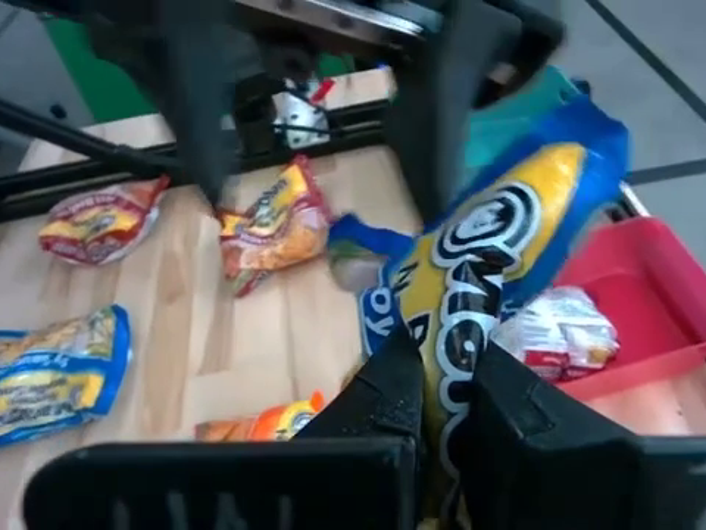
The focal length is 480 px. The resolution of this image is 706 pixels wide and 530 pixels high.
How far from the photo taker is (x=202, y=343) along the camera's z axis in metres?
0.480

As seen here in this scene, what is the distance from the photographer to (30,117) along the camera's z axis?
0.567m

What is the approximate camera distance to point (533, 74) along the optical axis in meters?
0.187

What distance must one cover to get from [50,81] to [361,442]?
344.0 centimetres

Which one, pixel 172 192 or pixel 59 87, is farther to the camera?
pixel 59 87

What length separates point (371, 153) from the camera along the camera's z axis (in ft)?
2.054

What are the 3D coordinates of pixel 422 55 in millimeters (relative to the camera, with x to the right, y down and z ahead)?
(24, -73, 164)

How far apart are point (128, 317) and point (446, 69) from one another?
1.531 ft

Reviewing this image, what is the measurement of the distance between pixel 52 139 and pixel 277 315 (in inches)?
13.85

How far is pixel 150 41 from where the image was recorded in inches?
5.61

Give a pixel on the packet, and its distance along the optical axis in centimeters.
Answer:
[441,346], 8.6 centimeters

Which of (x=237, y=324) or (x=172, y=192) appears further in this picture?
(x=172, y=192)

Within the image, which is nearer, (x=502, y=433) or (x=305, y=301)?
(x=502, y=433)

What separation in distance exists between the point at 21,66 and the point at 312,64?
3.561 metres

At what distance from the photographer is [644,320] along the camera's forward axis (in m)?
0.408

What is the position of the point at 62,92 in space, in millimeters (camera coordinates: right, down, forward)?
(-1586, -949, 2764)

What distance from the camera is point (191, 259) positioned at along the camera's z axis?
556 millimetres

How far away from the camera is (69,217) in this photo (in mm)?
587
